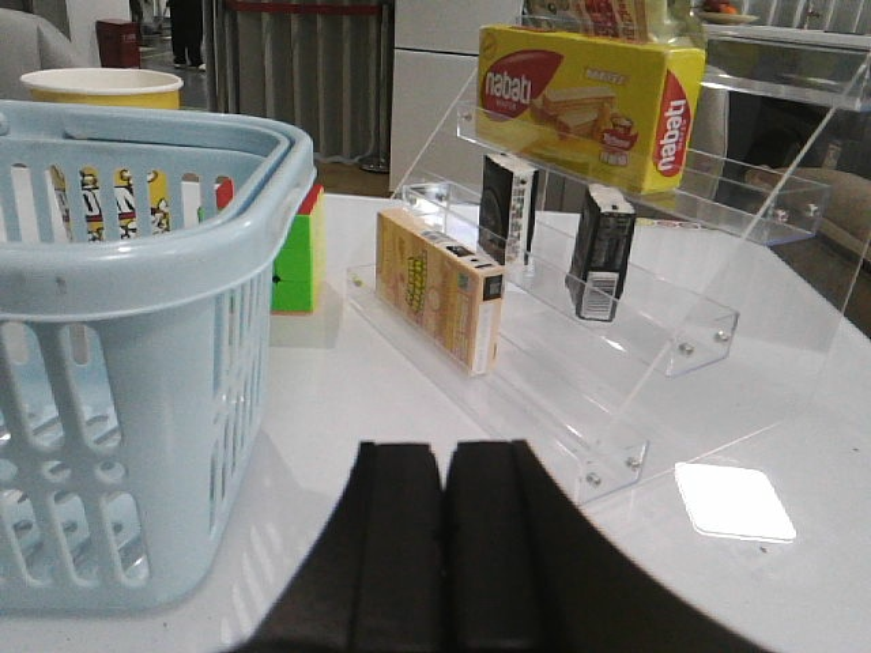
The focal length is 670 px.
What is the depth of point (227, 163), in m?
0.386
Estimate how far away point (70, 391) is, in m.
0.232
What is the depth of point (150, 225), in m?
0.401
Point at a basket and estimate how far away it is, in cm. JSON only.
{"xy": [134, 339], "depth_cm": 21.8}
